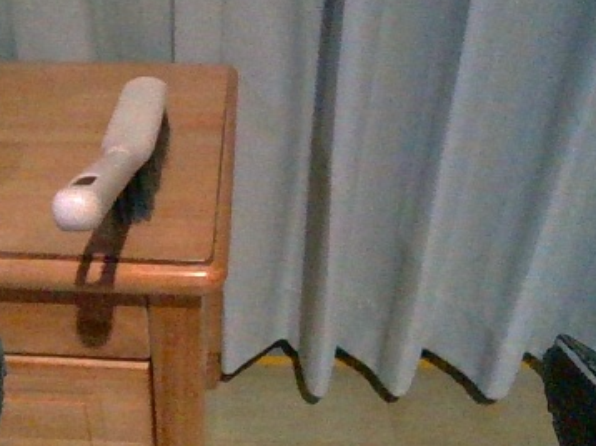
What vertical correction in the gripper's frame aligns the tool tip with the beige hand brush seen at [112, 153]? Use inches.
3.9 in down
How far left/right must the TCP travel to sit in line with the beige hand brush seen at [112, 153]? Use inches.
2.7 in to the left
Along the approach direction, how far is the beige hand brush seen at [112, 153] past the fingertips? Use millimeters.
285 mm
